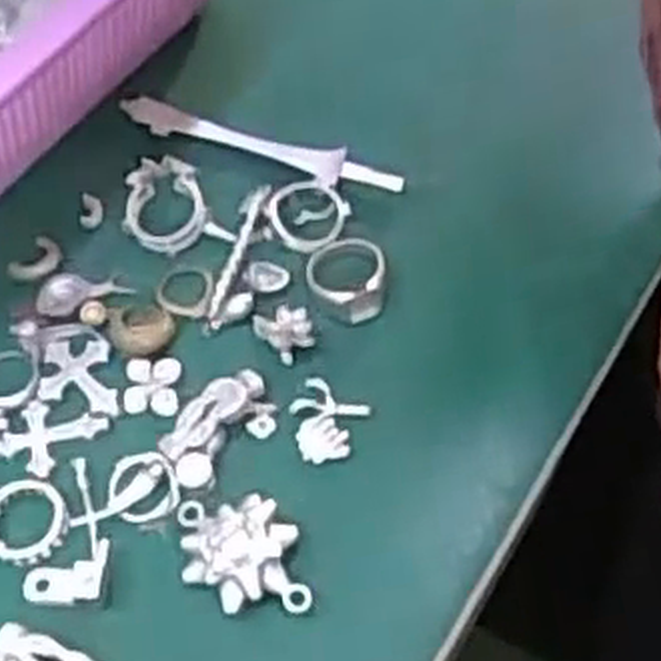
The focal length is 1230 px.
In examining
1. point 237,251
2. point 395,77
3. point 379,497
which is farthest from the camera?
point 395,77

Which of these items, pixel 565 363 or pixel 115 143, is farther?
pixel 115 143

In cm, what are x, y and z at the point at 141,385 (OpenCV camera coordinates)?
(-5.6, 1.6, 36.7)

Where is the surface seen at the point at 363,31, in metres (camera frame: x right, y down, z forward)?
(0.012, -0.110, 0.447)

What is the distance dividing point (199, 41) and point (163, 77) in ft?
0.073

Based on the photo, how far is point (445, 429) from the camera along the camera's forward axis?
359 mm

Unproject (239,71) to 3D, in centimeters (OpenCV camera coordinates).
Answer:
(-3.2, -9.2, 43.0)

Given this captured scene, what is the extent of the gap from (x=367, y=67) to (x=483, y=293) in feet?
0.343

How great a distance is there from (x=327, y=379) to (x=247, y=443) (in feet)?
0.100

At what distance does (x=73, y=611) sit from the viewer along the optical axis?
336 mm

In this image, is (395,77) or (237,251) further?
(395,77)

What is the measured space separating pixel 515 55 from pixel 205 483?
0.650 ft

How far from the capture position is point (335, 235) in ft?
1.274

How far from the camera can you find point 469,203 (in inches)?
15.59

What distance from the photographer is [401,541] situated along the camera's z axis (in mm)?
344

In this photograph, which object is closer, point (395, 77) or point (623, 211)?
point (623, 211)

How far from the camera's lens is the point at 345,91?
42.7 cm

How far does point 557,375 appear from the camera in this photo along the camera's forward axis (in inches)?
14.43

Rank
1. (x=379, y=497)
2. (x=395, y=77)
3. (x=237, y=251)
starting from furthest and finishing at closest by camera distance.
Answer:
(x=395, y=77)
(x=237, y=251)
(x=379, y=497)

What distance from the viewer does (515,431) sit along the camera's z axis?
1.171ft

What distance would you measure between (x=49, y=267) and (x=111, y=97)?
65mm

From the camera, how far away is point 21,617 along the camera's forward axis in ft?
1.102

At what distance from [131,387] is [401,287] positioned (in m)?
0.088
